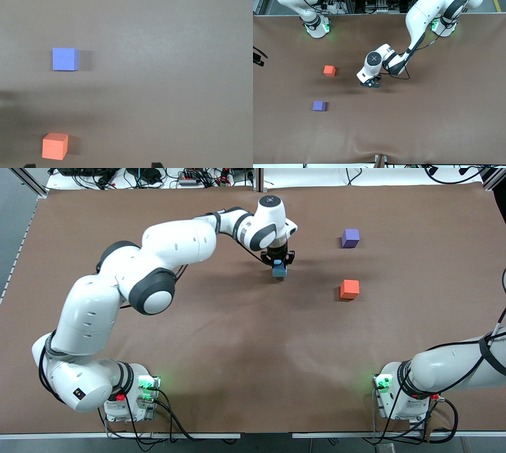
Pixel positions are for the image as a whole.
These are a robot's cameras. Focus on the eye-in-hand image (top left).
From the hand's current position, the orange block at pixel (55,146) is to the left.
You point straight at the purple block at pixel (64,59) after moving 102 mm left and 115 mm up.
